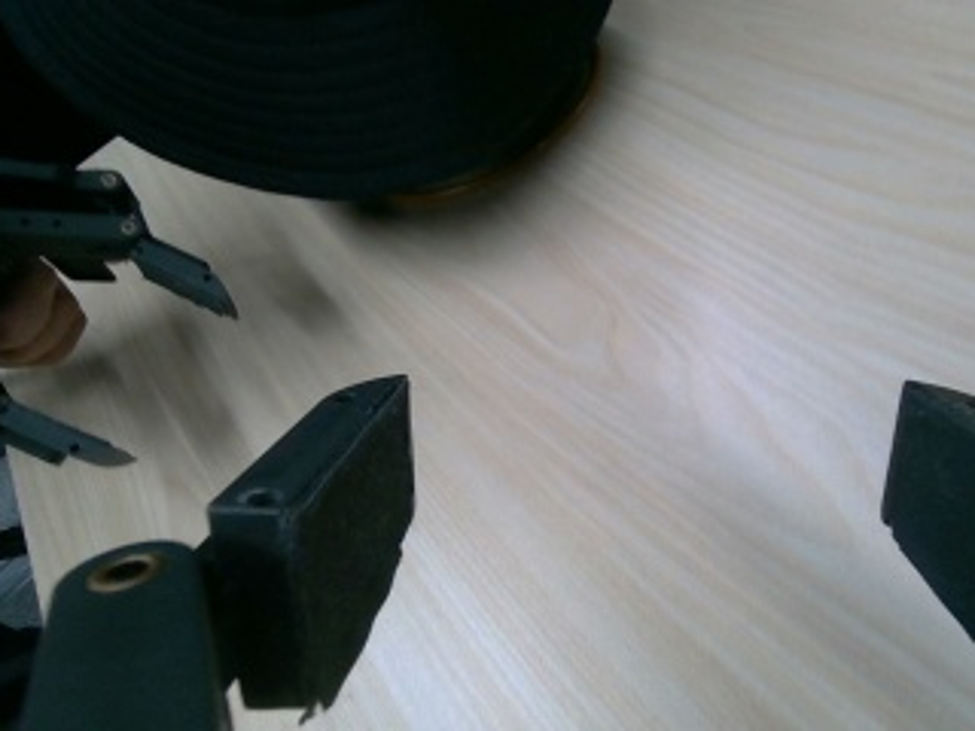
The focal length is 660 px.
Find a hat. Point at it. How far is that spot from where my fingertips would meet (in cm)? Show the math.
Where the fingertips would meet: pixel (635, 416), depth ≈ 11.2 cm
Hat: pixel (354, 98), depth ≈ 24.2 cm
Forward = object depth − fingertip depth = 24.2 − 11.2 = 13.0 cm
Right of the fingertips ≈ -9.3 cm
Down from the fingertips ≈ -10.7 cm
Total distance = √(forward² + right² + down²) = √(13.0² + (-9.3)² + (-10.7)²) = 19.2 cm
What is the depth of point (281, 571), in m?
0.064
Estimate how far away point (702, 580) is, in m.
0.197
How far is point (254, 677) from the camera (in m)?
0.067
